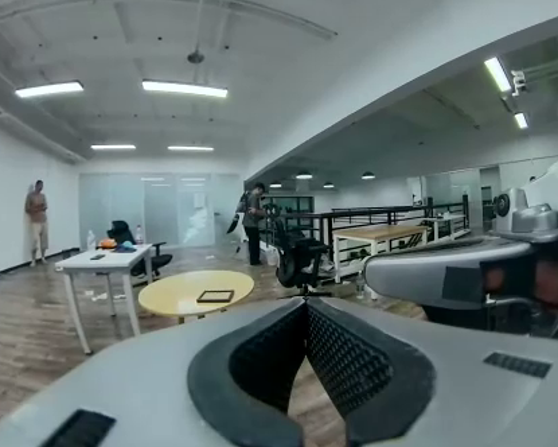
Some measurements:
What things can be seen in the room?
There are tables, office chairs, bottles, a black railing, ceiling lights, a robot arm and two standing people.

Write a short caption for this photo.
A robot gripper's view of a large indoor workspace with people standing in the background.

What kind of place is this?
It is a spacious indoor office or workshop with white walls, a wood-look floor and bright ceiling lights.

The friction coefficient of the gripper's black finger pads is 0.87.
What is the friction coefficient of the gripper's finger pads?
It is 0.87.

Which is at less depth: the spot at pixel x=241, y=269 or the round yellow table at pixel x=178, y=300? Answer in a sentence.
The round yellow table at pixel x=178, y=300 is the nearer one.

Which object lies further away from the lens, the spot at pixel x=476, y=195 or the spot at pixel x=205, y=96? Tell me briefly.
The spot at pixel x=476, y=195, by depth.

